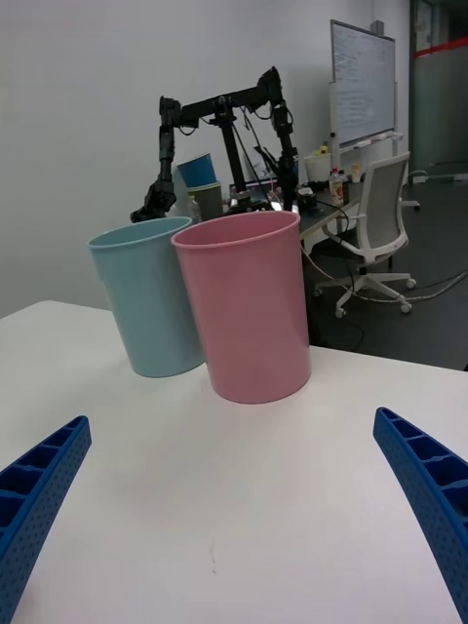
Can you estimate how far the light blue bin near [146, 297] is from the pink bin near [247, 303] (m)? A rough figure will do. 0.2 metres.
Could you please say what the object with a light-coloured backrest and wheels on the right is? It is an office chair.
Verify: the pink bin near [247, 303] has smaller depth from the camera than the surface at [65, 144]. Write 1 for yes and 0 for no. 1
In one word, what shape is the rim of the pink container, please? Round
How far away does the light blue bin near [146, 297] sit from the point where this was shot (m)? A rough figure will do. 0.6 metres.
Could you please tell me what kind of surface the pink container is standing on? It is standing on a plain white tabletop.
